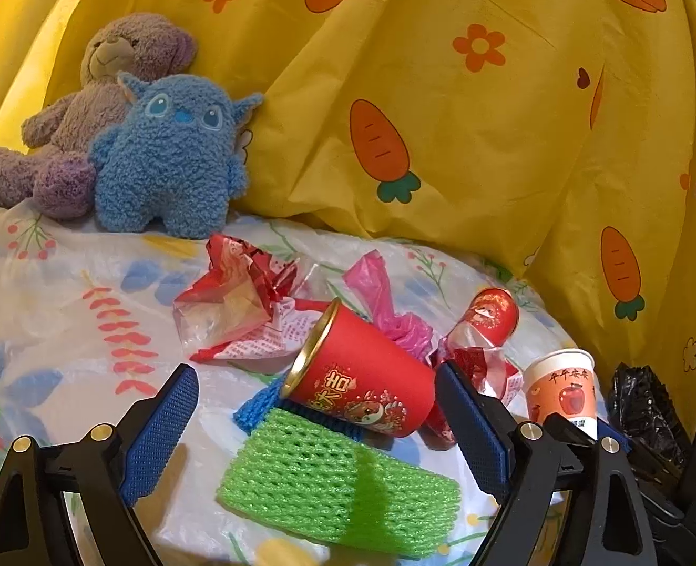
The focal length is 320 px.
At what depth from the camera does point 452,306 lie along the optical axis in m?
0.41

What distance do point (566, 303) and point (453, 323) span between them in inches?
12.68

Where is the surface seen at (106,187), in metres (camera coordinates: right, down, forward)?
(-0.259, -0.105, 0.265)

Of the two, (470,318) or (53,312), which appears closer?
(53,312)

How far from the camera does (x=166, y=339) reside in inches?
8.31

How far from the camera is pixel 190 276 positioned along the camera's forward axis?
0.899 feet

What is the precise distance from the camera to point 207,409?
17.7cm

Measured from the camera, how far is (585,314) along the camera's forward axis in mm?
493

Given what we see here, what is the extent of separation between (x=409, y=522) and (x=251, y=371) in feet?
0.49

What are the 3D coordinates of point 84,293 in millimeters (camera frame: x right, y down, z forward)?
(-221, 9, 204)

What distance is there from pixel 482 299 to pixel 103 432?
351 millimetres

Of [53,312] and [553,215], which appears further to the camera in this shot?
[553,215]

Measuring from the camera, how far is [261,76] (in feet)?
1.18

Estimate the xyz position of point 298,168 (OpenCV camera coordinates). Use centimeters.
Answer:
(-5.7, -13.7, 36.4)

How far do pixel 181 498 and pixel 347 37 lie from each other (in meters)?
0.43

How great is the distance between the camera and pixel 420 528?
0.13 m

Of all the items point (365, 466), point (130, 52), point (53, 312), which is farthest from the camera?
point (130, 52)

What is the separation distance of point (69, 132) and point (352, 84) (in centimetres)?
42.1

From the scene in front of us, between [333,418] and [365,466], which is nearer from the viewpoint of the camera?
[365,466]

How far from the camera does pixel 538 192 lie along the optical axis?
41.1 cm

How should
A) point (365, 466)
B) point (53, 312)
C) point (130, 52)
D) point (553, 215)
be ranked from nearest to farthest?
point (365, 466) < point (53, 312) < point (130, 52) < point (553, 215)

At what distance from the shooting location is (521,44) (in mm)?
310

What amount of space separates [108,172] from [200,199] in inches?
4.59
